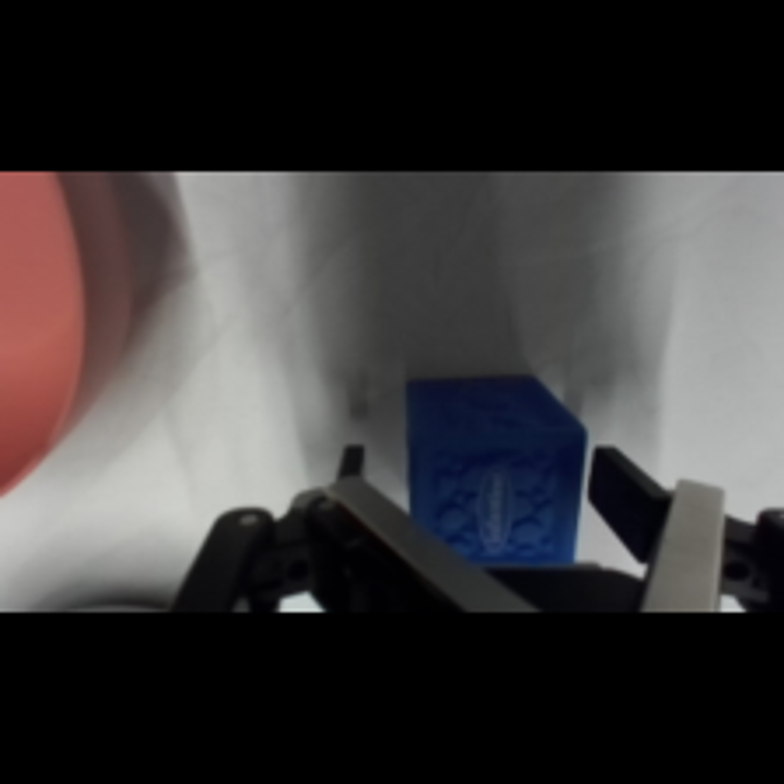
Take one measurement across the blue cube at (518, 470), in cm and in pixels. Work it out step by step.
Real size ≈ 5.2 cm
Edge pixels: (411, 470), (582, 470)
Size in the image = 582 - 411 = 171 px
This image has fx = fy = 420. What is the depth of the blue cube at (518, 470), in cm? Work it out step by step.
Depth = focal length * real size / size in the image = 420 * 5.2 / 171 = 12.8 cm
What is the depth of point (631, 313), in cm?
15.6
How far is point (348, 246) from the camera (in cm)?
15.1
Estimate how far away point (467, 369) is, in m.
0.165
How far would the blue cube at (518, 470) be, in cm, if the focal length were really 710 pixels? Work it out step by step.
Depth = focal length * real size / size in the image = 710 * 5.2 / 171 = 21.6 cm
